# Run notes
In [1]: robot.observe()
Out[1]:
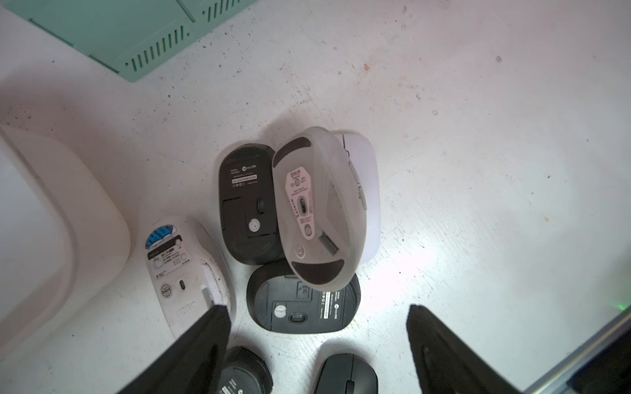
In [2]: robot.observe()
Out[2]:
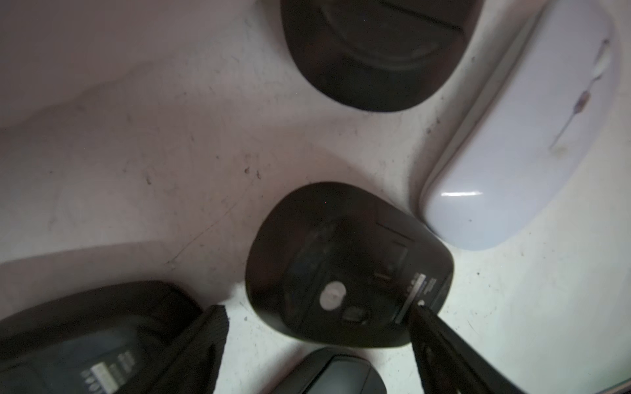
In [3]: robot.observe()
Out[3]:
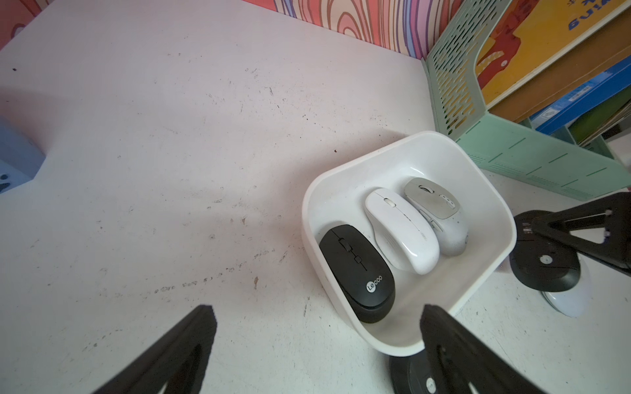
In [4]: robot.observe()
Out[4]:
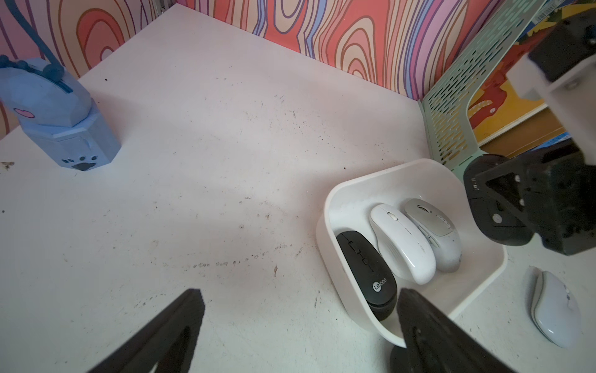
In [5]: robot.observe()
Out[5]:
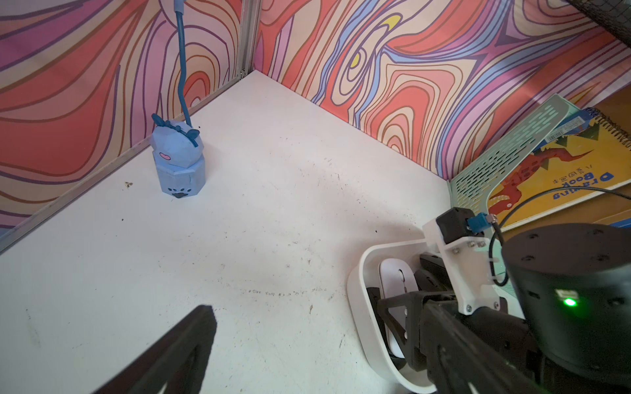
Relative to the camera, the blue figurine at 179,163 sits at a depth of 0.277 m.
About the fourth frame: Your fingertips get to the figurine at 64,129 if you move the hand 0.221 m left, 0.042 m up and 0.134 m forward.
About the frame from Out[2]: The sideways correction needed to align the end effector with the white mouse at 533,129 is 0.088 m right.
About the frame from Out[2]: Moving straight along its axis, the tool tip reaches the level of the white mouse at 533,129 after 0.029 m.
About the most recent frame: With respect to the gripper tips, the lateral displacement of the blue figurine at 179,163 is 0.172 m left.
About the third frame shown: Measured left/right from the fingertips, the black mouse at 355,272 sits 0.039 m right.
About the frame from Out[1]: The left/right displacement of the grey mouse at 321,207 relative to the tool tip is 0.003 m right.
